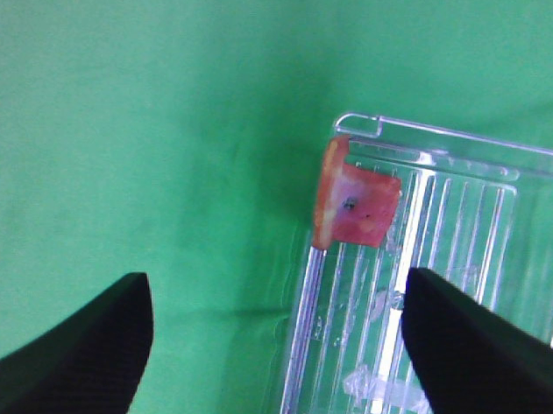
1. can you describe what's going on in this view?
a shiny rack or tray with long thin bars sits on a plain green surface, and a small red-orange block rests near its top left corner. two dark gripper tips poke in from the lower part of the view.
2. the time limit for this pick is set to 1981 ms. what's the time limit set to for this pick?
the time limit is 1981 ms.
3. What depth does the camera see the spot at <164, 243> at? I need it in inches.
9.4
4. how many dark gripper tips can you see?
there are two dark gripper tips.
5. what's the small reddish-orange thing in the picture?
it looks like a small block with a darker red face and a brighter orange side.
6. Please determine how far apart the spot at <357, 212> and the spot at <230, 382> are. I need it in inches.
4.8
